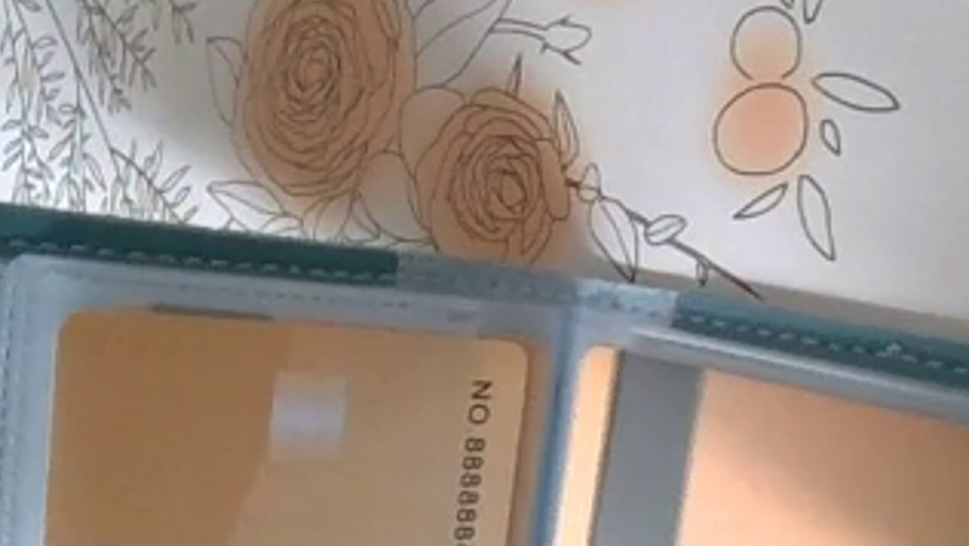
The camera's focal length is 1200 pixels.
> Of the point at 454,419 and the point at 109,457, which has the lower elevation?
point at 454,419
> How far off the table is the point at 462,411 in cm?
1.6
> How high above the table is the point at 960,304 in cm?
0.0
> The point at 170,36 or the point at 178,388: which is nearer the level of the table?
point at 170,36
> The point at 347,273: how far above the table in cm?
3.0
